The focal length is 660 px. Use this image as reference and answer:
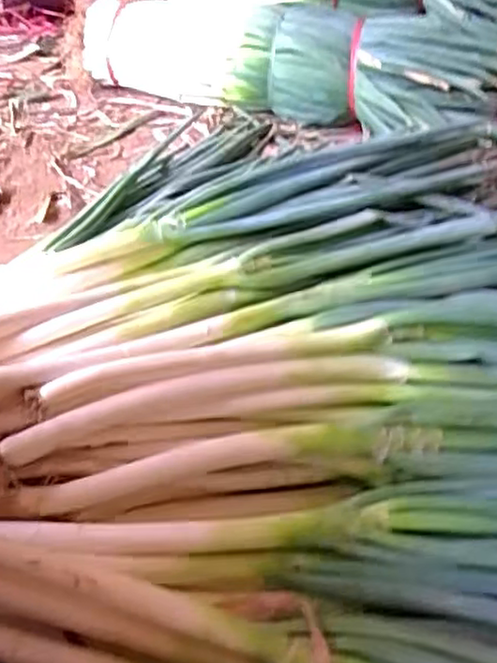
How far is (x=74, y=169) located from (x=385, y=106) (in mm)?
596

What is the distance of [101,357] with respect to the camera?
0.58 m

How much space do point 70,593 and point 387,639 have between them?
0.735ft

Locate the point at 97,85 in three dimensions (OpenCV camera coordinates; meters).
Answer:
(-0.337, -0.546, 1.420)

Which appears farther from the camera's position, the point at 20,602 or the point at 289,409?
the point at 289,409

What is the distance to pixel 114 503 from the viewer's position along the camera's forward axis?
0.57 meters

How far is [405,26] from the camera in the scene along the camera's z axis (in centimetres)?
119.8

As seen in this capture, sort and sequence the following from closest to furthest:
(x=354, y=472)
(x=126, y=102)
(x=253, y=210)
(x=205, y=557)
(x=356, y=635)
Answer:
1. (x=356, y=635)
2. (x=205, y=557)
3. (x=354, y=472)
4. (x=253, y=210)
5. (x=126, y=102)

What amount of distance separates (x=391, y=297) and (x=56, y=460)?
0.34 m

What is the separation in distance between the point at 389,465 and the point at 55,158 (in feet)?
2.77

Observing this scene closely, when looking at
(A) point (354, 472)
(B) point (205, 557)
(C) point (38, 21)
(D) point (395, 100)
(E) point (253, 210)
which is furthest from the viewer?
(C) point (38, 21)

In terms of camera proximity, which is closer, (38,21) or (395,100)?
(395,100)

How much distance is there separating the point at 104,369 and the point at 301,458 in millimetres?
191

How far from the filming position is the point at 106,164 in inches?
45.70

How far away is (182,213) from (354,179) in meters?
0.22

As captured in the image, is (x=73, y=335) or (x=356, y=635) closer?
(x=356, y=635)

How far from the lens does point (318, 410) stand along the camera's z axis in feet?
2.03

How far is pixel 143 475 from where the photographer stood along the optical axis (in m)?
0.57

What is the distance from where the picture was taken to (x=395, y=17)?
3.950 ft

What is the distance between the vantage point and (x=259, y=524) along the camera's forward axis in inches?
21.19

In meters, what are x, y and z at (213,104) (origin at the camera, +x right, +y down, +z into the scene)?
(-0.074, -0.475, 1.338)

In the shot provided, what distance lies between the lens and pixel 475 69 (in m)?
1.13

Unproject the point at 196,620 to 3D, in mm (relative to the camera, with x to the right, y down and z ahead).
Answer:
(-36, 199, 474)
